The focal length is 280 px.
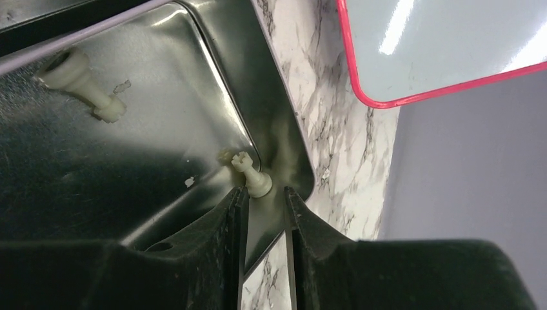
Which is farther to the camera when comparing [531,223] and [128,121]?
[531,223]

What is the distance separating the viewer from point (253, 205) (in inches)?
6.83

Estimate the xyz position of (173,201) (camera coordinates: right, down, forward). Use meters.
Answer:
(-0.055, 0.024, 0.151)

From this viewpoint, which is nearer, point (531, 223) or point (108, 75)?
point (108, 75)

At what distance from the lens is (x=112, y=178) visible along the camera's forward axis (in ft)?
0.418

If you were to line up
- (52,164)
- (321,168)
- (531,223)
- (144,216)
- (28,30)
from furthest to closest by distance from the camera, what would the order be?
(531,223)
(321,168)
(144,216)
(52,164)
(28,30)

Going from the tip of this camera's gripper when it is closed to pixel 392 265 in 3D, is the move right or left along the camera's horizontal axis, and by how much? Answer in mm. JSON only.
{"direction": "right", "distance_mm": 19}

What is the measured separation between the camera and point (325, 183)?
259 mm

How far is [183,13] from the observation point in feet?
0.446

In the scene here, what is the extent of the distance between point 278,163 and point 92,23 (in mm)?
114

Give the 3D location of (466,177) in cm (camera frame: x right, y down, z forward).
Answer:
(22.1, 2.4, 32.0)

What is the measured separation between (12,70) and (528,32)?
0.277 meters

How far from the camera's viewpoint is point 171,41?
0.444 feet

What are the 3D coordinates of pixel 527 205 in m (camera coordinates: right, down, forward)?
(0.259, 0.049, 0.284)

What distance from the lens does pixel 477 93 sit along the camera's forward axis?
1.024ft

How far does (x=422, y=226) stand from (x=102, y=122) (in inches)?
14.37

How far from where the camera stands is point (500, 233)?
0.299 metres

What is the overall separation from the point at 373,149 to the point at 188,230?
27.1 cm

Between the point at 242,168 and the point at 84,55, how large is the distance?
0.308 feet

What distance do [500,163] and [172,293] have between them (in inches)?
14.22

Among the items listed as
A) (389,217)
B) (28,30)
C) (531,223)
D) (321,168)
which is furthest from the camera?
(389,217)

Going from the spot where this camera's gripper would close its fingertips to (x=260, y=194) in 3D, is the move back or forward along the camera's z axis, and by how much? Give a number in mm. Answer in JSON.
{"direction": "forward", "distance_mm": 26}

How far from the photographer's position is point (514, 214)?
0.955ft

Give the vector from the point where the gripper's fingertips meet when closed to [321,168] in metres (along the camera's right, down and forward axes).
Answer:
(0.047, -0.008, 0.101)

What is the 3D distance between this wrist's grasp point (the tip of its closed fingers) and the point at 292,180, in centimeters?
2.6

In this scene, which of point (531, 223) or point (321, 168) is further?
point (531, 223)

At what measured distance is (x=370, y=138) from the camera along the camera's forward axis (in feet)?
1.012
